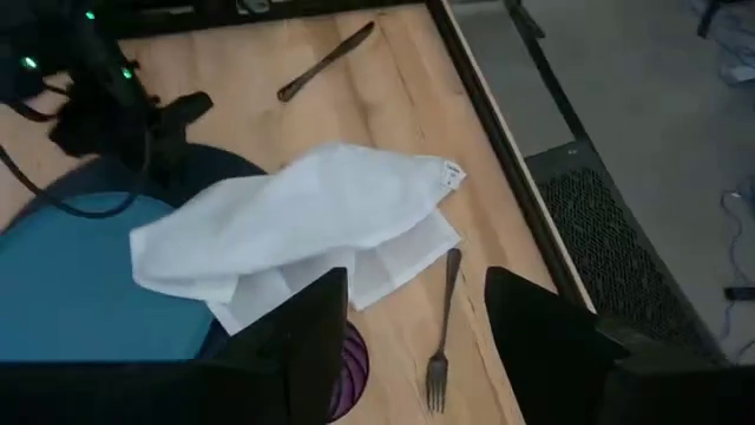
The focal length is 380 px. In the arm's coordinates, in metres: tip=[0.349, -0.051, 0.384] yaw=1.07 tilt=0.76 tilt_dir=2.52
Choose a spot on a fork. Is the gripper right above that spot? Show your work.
Fork: pixel (438, 367)
Spot straight below the gripper: (351, 352)
Offset right in the picture ≈ 0.108 m
Offset up in the picture ≈ -0.017 m
Picture right, in the arm's axes = (cos(yaw), sin(yaw)) = (cos(1.07), sin(1.07)) = (0.480, 0.877)
Picture up, in the arm's axes = (-sin(yaw), cos(yaw)) = (-0.877, 0.480)
Move = offset right × picture right + offset up × picture up = 0.108 × (0.480, 0.877) + (-0.017) × (-0.877, 0.480) = (0.067, 0.087) m
Target = tip + move = (0.349, -0.051) + (0.067, 0.087) = (0.416, 0.036) m
Length of the move = √(0.067² + 0.087²) = 0.110 m
Lined up (within 0.02 m)? 0.110 ≥ 0.02, so no
